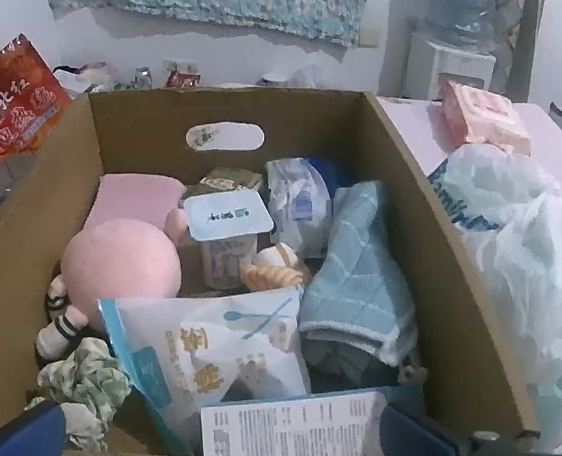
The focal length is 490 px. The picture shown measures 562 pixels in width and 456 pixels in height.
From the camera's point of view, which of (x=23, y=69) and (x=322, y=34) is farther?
(x=322, y=34)

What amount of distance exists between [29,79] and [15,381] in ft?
4.783

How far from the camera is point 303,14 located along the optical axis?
1871 mm

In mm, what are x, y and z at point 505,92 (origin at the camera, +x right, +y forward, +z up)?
(952, 1887, 591)

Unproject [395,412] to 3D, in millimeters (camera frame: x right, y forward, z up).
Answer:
(31, 120, -47)

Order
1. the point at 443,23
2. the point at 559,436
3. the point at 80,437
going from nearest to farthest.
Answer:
the point at 80,437 → the point at 559,436 → the point at 443,23

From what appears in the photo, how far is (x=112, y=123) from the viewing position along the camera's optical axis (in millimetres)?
472

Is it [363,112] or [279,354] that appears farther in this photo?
[363,112]

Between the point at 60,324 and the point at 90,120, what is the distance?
0.233 metres

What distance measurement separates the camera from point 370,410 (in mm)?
262

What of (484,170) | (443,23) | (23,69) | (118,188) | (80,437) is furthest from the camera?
(443,23)

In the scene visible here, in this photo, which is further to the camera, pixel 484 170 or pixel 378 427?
pixel 484 170

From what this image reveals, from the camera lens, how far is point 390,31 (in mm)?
1912

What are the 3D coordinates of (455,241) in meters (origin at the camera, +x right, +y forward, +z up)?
(0.107, 0.289, -0.006)

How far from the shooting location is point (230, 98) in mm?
477

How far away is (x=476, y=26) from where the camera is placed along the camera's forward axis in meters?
1.664

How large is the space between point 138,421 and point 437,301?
200 mm

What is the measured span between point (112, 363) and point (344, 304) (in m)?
0.144

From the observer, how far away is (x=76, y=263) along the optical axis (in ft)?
1.062

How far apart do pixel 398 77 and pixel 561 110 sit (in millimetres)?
1240

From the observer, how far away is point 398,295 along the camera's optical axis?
12.26 inches

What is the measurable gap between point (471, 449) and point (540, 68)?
223.6 centimetres

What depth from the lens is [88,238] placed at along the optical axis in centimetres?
33.3
